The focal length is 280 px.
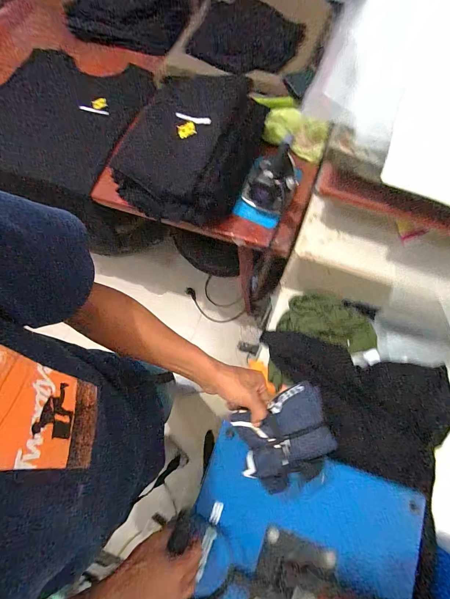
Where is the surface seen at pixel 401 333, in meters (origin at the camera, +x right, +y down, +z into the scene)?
(0.461, 0.088, 0.732)

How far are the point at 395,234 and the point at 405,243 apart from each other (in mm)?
36

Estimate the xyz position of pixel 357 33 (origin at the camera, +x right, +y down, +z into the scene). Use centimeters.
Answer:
(23.5, -47.1, 49.5)

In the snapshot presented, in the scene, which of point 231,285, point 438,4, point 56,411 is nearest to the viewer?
point 56,411

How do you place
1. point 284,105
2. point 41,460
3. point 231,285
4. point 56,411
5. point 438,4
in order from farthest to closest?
point 231,285 > point 284,105 > point 438,4 > point 56,411 > point 41,460

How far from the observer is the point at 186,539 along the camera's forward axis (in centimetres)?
43.3

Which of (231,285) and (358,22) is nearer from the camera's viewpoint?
(358,22)

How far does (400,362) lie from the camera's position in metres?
0.719

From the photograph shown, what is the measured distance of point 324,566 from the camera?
1.567 feet

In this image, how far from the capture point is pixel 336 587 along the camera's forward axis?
460 millimetres

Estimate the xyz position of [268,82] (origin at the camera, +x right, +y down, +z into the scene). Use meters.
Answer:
(0.122, -0.609, 0.786)

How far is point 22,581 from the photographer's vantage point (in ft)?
1.137

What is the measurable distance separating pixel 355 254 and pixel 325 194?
0.170 m

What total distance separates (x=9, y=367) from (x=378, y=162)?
572mm

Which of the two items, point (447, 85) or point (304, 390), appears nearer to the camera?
point (304, 390)

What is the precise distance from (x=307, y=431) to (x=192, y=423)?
0.947 meters

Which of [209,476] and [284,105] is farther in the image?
[284,105]

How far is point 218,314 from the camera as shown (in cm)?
143.9

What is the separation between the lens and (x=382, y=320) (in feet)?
2.399

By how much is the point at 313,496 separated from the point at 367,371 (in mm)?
344

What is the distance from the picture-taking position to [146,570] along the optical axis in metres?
0.396

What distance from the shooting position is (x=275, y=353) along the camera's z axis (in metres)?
0.755

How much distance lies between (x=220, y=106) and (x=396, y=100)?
0.488 metres
